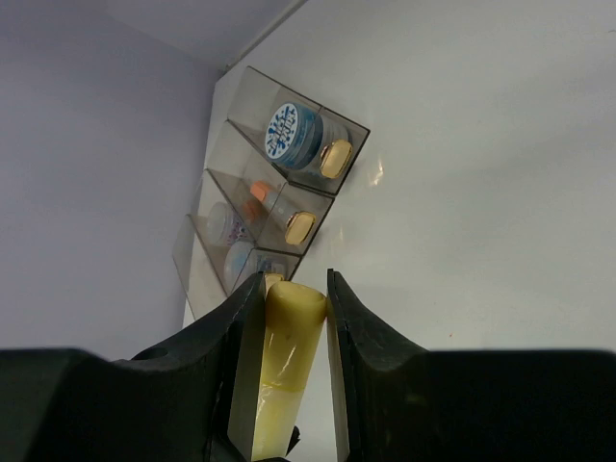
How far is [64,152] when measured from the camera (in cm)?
61.2

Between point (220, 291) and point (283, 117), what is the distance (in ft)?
0.701

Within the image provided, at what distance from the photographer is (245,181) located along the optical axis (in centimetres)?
57.9

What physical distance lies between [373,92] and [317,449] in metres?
0.362

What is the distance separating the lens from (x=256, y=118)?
532mm

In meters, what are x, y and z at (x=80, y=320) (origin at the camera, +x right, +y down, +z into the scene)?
(-0.369, 0.139, 0.605)

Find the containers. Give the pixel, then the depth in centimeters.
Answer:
[241, 115], 52.7 centimeters

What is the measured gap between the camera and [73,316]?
0.600 metres

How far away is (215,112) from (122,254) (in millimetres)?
322

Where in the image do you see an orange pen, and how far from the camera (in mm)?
[259, 191], 513 mm

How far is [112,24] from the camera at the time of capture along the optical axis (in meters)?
0.675

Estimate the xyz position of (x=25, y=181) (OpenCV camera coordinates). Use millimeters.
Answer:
(-437, -80, 577)

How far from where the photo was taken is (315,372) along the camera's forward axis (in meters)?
0.389

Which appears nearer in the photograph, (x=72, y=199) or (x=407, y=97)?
(x=407, y=97)

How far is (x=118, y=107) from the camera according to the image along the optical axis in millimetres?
670

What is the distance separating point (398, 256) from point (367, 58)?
227 mm

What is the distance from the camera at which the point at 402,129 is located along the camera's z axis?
0.354 meters

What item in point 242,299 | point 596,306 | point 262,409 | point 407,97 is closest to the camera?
point 242,299

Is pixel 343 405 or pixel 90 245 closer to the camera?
pixel 343 405
